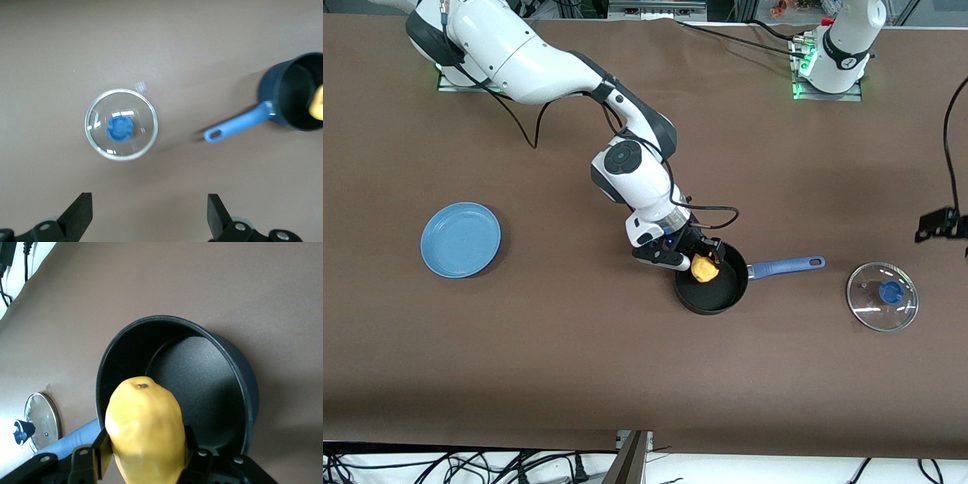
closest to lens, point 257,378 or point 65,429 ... Point 257,378
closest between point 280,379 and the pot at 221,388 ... Point 280,379
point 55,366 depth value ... 46 cm
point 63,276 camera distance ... 43 cm
